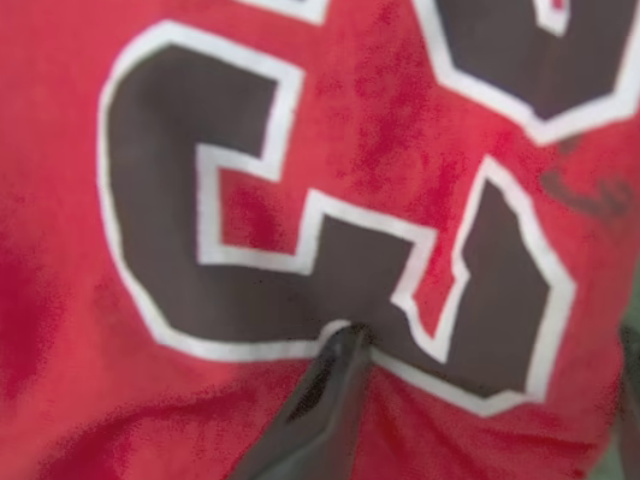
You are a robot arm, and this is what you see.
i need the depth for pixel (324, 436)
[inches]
3.2
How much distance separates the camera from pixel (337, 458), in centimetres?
8.4
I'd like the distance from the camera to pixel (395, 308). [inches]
3.8
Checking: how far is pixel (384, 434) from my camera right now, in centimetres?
10.1
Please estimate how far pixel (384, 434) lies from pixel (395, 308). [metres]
0.024
